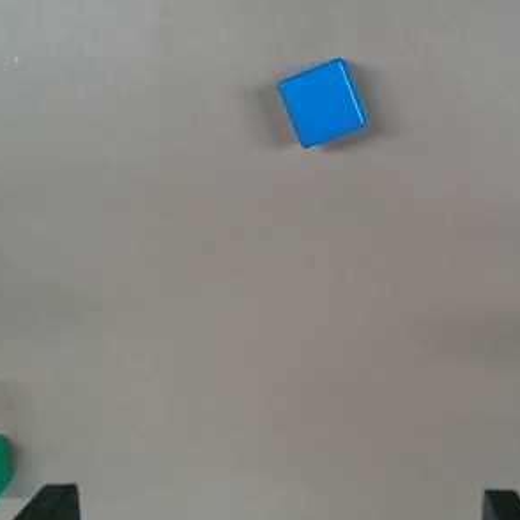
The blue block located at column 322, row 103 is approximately 4.7 centimeters in width.
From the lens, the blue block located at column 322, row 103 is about 48.0 centimeters away.
